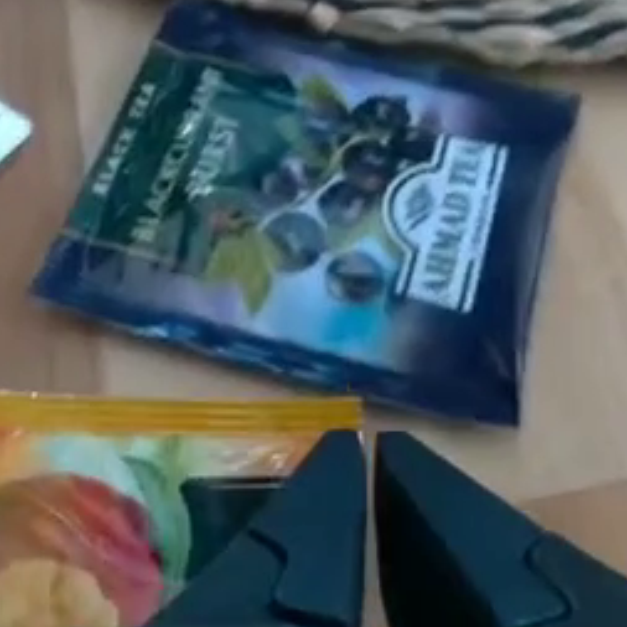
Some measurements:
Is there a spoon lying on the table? No, there is no spoon in view.
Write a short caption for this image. Gripper above sachets on a wooden surface
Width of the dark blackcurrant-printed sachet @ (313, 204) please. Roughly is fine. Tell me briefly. About 3 in.
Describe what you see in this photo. Two printed sachets lie on a light wooden surface, one dark blue with berries on it and one with a yellow edge and colorful fruit. The dark tips of a gripper reach in from the bottom, and part of something woven or braided shows along the top edge.
